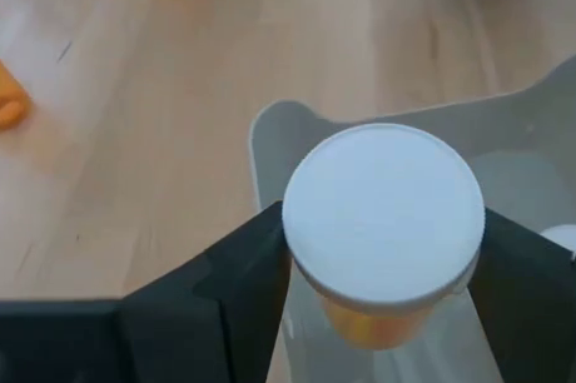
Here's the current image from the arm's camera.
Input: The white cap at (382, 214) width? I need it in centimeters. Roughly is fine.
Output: Roughly 4 centimeters.
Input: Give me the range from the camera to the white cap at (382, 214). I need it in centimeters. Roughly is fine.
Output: Roughly 9 centimeters.
